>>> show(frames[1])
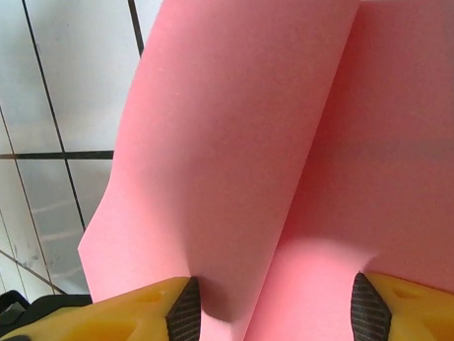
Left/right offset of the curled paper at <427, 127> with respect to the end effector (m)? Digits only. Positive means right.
0.028
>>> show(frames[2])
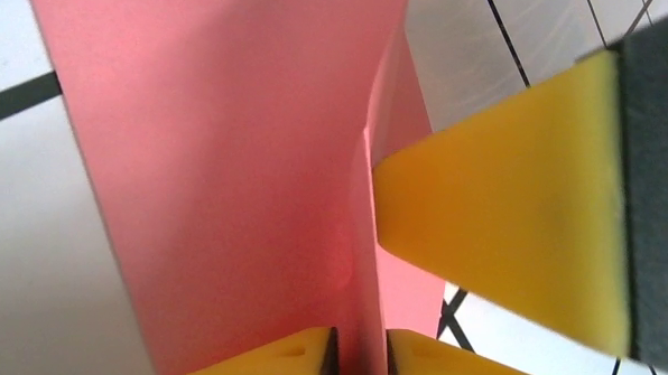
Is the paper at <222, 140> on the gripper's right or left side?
left
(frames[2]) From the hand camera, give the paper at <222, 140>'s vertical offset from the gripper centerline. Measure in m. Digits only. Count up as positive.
0.040
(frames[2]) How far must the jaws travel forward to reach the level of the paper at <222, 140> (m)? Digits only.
0.018
